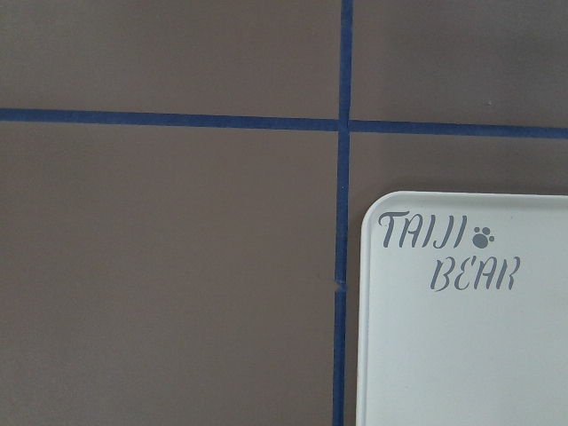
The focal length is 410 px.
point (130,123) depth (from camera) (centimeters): 33
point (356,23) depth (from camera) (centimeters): 35
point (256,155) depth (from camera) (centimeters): 34
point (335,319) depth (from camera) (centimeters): 35
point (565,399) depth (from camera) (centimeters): 37
